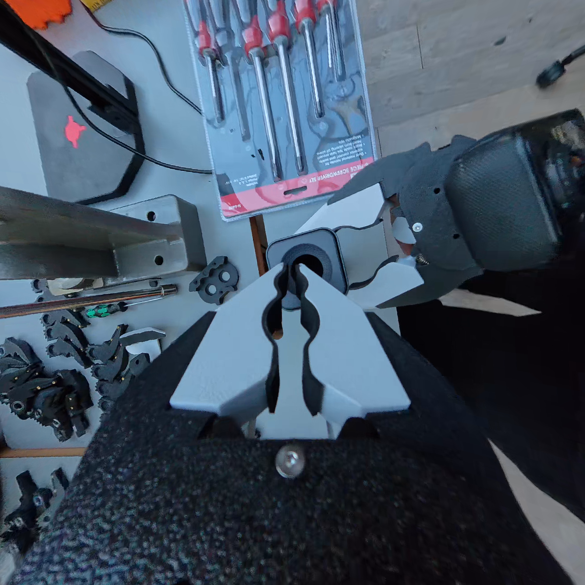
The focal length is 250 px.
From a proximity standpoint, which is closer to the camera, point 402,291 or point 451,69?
point 402,291

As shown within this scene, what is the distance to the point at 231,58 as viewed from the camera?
32.0 cm

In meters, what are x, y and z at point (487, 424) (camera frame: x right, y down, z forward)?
(0.308, 0.209, 0.388)

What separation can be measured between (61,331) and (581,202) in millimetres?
604

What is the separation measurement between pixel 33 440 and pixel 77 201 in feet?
1.53

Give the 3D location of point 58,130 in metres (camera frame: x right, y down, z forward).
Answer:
(-0.370, -0.257, 0.389)

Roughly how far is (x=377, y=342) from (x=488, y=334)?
441 mm

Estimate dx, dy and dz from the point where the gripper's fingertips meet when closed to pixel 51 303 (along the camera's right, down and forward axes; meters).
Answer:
(-0.277, 0.027, 0.130)

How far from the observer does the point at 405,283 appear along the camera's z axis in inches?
7.09

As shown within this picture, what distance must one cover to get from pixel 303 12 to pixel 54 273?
16.41 inches

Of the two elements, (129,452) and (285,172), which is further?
(285,172)

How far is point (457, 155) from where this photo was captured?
14.1 centimetres

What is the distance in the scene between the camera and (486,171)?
76mm

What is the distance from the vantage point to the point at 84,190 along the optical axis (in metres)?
0.39

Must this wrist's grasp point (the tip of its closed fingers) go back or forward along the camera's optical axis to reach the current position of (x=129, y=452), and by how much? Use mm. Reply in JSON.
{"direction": "back", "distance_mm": 98}

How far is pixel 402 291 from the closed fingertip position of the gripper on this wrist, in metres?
0.09

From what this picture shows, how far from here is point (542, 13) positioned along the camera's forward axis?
856mm

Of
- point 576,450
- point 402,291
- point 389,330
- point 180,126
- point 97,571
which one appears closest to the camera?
point 97,571

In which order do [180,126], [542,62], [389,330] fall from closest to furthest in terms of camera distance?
[389,330], [180,126], [542,62]

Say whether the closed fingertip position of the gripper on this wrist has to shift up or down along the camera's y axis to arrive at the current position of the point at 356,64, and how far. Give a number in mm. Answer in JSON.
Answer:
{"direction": "up", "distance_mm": 267}

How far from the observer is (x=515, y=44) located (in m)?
0.88

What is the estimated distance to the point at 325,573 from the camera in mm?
37

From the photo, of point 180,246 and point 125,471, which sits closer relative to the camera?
point 125,471

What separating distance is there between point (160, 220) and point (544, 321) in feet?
1.80

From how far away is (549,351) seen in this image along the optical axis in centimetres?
31.6

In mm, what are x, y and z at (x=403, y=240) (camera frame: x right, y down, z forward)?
(89, -42, 195)

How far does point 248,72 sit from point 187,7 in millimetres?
108
